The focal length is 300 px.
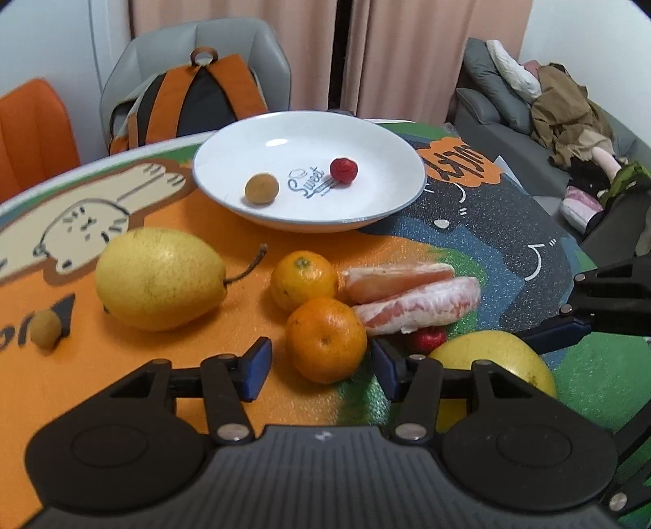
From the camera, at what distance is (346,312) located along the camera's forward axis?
152 millimetres

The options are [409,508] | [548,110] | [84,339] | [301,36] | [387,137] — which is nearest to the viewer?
[409,508]

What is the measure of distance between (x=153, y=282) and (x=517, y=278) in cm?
27.5

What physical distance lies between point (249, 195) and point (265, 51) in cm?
55.8

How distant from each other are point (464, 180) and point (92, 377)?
41.0 centimetres

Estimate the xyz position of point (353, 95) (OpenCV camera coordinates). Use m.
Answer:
(0.165, -0.939, 1.407)

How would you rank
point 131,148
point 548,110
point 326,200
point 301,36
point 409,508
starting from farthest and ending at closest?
point 548,110 > point 301,36 > point 131,148 > point 326,200 > point 409,508

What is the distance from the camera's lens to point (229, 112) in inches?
20.84

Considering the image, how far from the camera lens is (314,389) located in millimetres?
160

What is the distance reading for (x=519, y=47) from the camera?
1473mm

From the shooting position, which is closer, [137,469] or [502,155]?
[137,469]

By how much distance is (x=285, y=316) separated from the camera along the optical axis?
0.19 m

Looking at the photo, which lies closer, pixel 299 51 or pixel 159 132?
pixel 159 132

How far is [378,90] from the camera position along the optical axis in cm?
143.5

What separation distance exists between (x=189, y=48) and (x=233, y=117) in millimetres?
298

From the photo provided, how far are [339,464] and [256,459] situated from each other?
0.02 meters

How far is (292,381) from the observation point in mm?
162

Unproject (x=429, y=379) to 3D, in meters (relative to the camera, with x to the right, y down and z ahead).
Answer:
(0.035, 0.035, 0.091)

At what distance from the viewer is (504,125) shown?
1533mm

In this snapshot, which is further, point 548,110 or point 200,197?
point 548,110

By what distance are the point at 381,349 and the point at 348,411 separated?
0.155 ft

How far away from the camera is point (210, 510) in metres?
0.03

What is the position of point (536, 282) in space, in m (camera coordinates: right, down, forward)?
(0.197, 0.009, 0.228)
